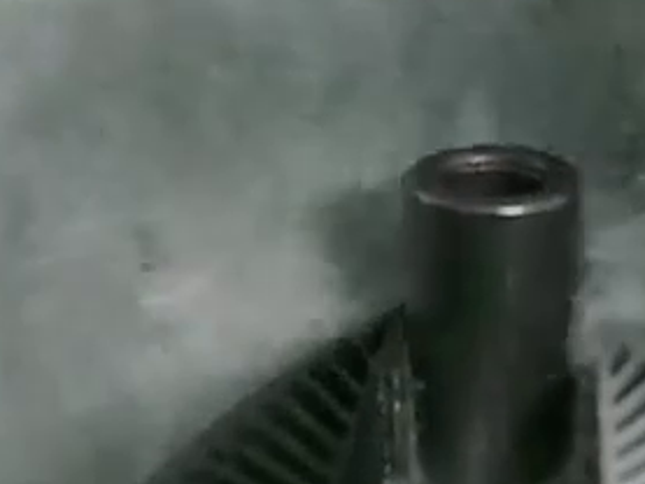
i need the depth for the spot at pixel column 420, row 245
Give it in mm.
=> It's roughly 114 mm from the lens.
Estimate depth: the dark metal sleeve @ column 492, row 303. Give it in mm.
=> It's roughly 111 mm from the lens.
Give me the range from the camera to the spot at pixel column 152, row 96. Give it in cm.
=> Its depth is about 14.8 cm.
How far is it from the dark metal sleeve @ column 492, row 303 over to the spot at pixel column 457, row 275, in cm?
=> My estimate is 0.5 cm.
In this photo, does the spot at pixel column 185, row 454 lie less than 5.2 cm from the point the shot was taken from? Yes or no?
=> No
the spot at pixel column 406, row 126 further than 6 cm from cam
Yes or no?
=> Yes
